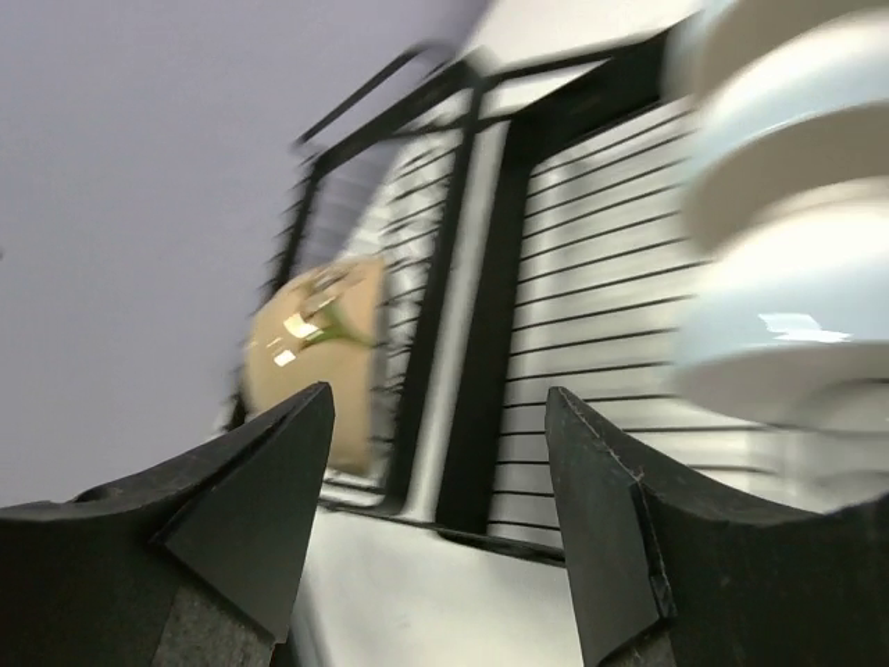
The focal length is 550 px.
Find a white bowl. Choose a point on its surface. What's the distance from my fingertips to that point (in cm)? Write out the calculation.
Where the fingertips would meet: at (436, 398), depth ≈ 14.9 cm
White bowl: at (798, 124), depth ≈ 16.6 cm
Forward = object depth - fingertip depth = 16.6 - 14.9 = 1.7 cm
Right of the fingertips ≈ 11.1 cm
Down from the fingertips ≈ -8.2 cm
Distance = √(forward² + right² + down²) = √(1.7² + 11.1² + (-8.2)²) = 13.9 cm
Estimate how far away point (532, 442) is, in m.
0.34
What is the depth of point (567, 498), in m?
0.12
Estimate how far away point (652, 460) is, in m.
0.09
